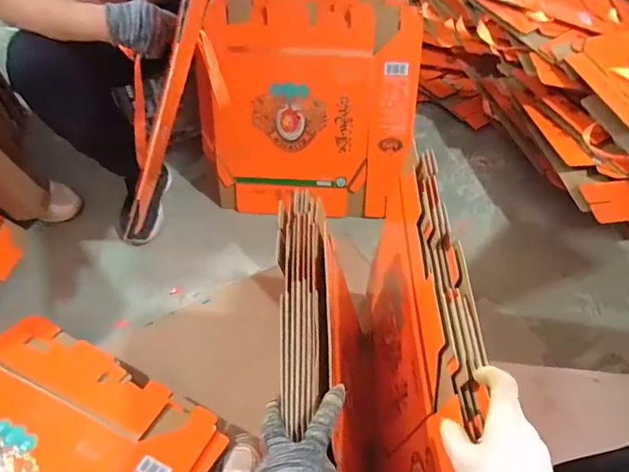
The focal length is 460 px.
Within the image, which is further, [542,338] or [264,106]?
[264,106]

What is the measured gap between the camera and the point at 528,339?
0.92 m

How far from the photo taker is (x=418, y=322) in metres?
0.56

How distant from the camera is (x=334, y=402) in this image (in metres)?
0.42

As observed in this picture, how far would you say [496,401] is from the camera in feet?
1.32

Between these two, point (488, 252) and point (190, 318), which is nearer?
point (190, 318)

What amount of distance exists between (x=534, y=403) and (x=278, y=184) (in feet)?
2.33

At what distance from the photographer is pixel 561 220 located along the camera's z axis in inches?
44.47

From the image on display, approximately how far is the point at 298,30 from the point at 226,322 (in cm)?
63.0

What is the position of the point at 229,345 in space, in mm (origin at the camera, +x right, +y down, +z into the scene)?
(-178, 230, 980)

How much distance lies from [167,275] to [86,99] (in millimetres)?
391

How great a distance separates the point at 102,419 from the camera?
0.78 meters

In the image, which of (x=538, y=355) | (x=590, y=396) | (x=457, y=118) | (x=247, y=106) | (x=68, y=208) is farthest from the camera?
(x=457, y=118)

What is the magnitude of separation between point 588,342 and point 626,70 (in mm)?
630

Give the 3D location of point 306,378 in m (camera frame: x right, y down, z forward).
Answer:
(-0.008, 0.143, 0.462)

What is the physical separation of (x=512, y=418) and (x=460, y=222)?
2.594ft

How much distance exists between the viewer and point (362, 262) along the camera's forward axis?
1079 millimetres

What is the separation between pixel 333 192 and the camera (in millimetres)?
1103

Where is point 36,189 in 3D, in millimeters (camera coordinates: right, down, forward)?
(-631, -106, 1081)

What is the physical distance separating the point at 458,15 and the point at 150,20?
81.2 centimetres

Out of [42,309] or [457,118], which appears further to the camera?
[457,118]

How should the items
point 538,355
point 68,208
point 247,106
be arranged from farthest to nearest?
point 68,208 → point 247,106 → point 538,355

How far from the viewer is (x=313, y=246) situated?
55.7 cm
